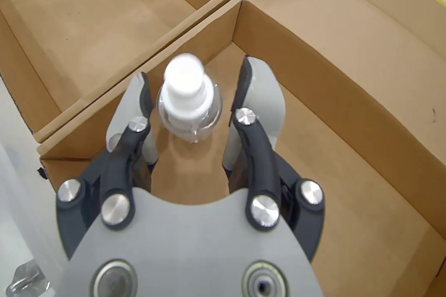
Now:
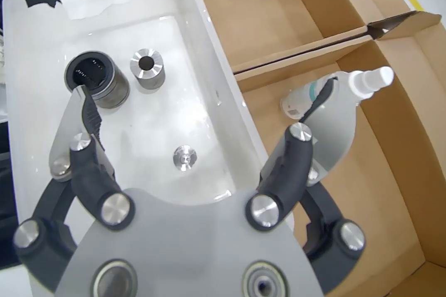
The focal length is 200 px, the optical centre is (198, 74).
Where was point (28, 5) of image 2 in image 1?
out of view
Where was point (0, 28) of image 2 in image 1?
out of view
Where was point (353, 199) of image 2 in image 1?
hidden
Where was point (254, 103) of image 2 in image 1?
hidden
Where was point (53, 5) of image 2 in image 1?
out of view
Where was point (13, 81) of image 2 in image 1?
out of view
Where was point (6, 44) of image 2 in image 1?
out of view
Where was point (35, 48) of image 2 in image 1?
out of view
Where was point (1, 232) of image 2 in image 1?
out of view
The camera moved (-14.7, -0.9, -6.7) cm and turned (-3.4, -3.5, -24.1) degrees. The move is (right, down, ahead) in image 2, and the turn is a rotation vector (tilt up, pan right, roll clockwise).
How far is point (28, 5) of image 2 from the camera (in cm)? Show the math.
Same point in image 1: out of view, so can't triangulate
Depth by eye ≈ 20.6 cm
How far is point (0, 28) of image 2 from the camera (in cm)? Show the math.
Same point in image 1: out of view, so can't triangulate
Depth by eye ≈ 40.7 cm
